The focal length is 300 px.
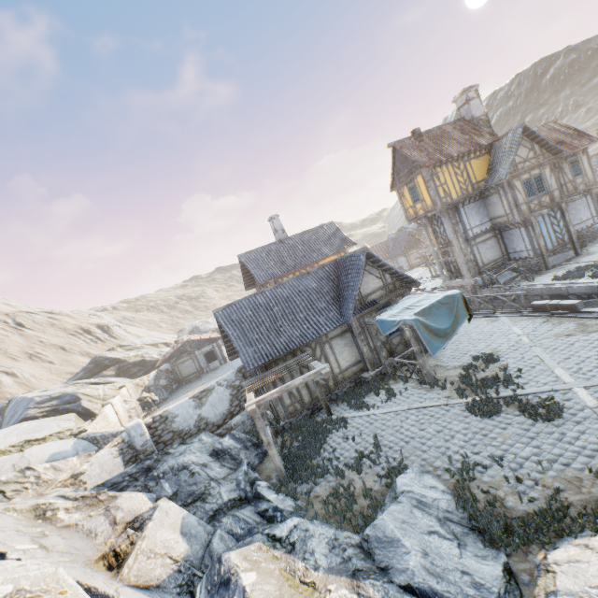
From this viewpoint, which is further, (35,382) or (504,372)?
(35,382)

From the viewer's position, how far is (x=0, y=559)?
547 cm

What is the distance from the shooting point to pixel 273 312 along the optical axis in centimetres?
1538

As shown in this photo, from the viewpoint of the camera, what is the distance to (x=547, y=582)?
196 inches

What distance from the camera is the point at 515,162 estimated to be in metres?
20.7

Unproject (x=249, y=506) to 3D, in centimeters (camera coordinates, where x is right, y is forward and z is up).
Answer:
(-155, 946, -658)

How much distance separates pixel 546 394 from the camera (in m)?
9.40

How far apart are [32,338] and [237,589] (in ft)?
251

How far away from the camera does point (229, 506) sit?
9336 mm

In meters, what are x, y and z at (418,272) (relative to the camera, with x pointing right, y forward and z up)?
(17.47, 43.84, 3.90)

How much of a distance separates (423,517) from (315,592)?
2.95 metres

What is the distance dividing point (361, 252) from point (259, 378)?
8.05 m

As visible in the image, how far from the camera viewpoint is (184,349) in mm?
34312

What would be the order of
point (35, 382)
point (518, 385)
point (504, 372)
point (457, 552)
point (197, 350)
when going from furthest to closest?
1. point (35, 382)
2. point (197, 350)
3. point (504, 372)
4. point (518, 385)
5. point (457, 552)

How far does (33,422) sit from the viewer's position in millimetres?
22031

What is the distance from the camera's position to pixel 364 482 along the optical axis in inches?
341

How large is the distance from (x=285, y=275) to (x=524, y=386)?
18102 mm

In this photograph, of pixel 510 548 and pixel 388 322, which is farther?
pixel 388 322

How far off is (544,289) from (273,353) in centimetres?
1676

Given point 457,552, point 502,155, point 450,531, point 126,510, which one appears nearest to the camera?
point 457,552

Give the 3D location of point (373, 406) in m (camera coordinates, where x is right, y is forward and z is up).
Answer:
(3.16, 12.73, -4.59)

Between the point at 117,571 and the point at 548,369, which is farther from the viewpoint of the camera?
the point at 548,369

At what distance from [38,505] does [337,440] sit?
917cm
